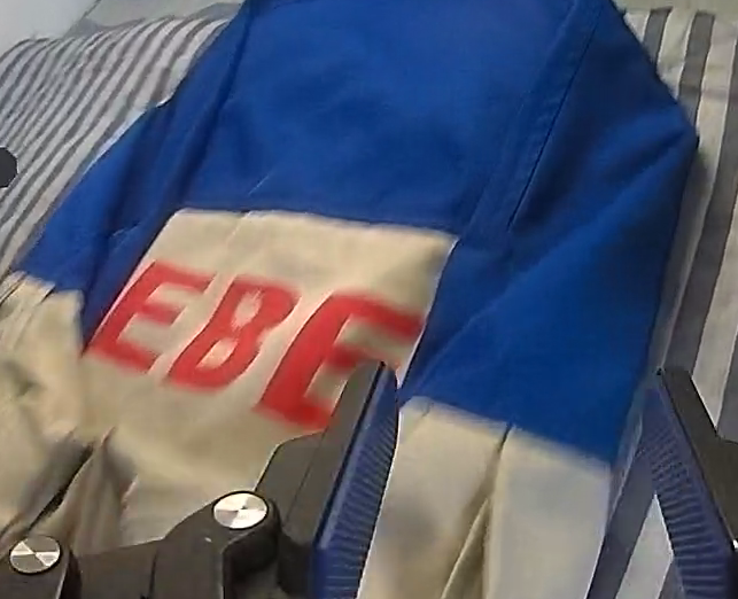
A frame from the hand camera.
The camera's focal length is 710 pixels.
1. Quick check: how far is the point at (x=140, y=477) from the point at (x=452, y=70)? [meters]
0.209 m.
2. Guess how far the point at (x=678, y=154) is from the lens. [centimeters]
23.5 cm.
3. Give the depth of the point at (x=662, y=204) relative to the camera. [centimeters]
22.5 cm.
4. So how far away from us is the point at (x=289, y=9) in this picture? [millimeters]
374 mm.
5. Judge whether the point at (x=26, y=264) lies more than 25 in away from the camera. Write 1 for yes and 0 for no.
0
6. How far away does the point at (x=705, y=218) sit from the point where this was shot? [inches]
9.4 in.
